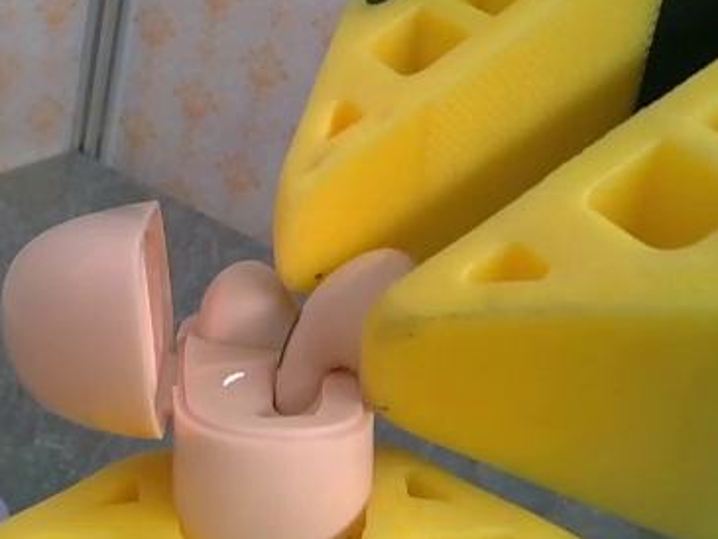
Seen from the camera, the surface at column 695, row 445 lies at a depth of 7.1 cm.
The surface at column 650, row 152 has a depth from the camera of 7.3 cm.
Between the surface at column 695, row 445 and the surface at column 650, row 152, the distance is 2.6 cm.
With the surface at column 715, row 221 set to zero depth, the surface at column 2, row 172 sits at 69.0 cm.
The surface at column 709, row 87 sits 7.5 cm from the camera.
